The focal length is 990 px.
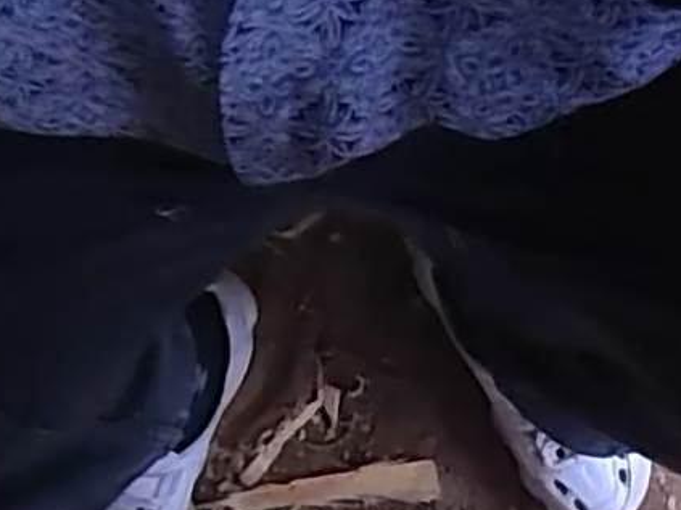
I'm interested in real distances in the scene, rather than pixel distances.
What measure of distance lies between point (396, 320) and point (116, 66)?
463mm

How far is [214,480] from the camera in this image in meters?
0.759

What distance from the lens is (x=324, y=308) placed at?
781 millimetres

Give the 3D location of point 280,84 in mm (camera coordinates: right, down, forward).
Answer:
(-22, -62, 360)

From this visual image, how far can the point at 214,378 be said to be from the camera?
70.2 cm

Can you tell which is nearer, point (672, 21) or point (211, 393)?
point (672, 21)

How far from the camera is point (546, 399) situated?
631mm

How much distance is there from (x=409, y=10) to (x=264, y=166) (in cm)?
8.7

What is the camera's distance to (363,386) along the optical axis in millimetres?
790

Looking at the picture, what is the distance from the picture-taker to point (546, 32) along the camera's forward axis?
34.8cm

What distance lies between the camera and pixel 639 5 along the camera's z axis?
0.299 meters

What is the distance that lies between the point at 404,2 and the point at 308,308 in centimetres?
45.1

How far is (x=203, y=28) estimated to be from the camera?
330mm

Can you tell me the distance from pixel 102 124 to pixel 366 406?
43.9 centimetres

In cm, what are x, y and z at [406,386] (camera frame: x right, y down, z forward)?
(5.3, 10.6, 79.6)

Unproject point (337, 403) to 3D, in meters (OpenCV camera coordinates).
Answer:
(-0.002, 0.117, 0.784)

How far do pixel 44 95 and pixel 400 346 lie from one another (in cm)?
47.4

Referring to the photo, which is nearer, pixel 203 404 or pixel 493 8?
pixel 493 8

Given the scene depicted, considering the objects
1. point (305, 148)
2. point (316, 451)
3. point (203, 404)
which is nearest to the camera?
point (305, 148)

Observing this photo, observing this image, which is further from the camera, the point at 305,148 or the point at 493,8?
the point at 305,148

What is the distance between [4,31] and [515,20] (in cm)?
17.6

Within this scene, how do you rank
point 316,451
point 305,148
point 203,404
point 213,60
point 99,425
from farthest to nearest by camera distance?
point 316,451, point 203,404, point 99,425, point 305,148, point 213,60

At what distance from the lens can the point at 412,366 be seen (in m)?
0.800
